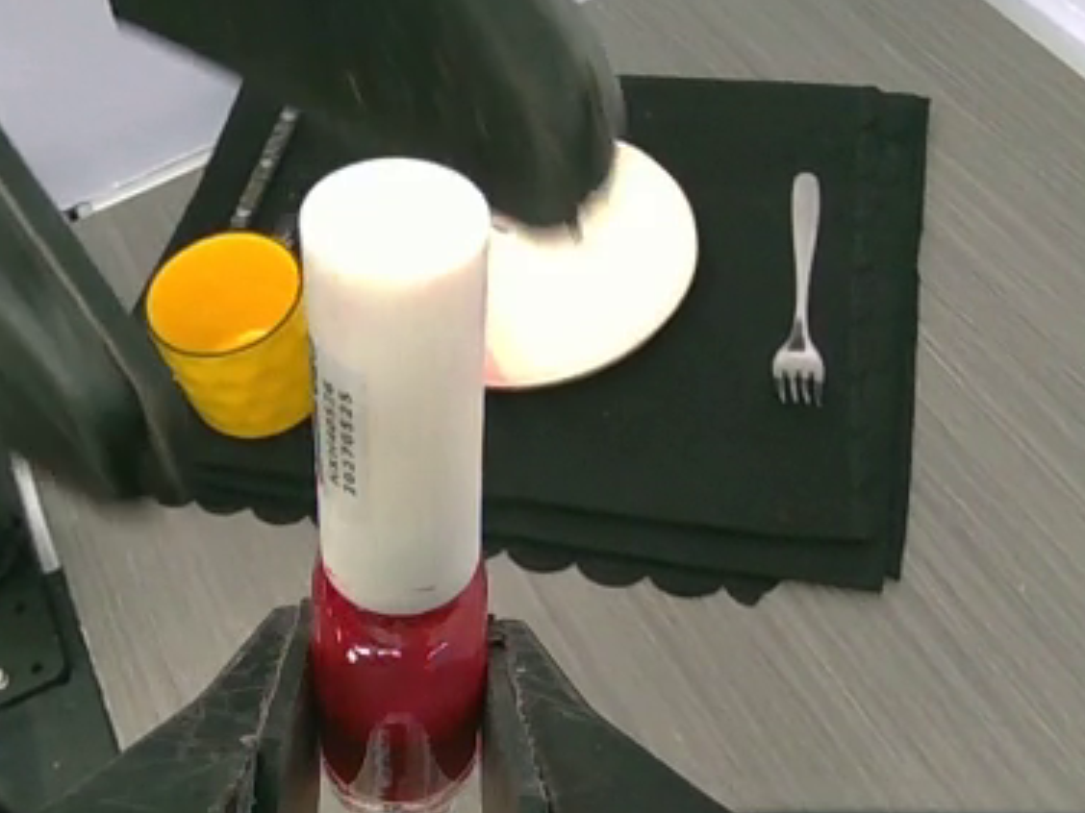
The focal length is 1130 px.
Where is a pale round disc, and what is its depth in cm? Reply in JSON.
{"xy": [575, 301], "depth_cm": 66.1}
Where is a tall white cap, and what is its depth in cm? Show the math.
Position in the image: (396, 229)
Edge pixels: (315, 386), (483, 386)
Size in the image = 483 - 315 = 168 px
Actual size: about 1.4 cm
Distance = focal length * actual size / size in the image = 1130 * 1.4 / 168 = 9.4 cm
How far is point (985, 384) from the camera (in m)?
0.607
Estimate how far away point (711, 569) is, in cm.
57.1
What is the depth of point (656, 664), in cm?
55.5
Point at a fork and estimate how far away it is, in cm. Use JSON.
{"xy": [800, 373], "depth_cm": 61.3}
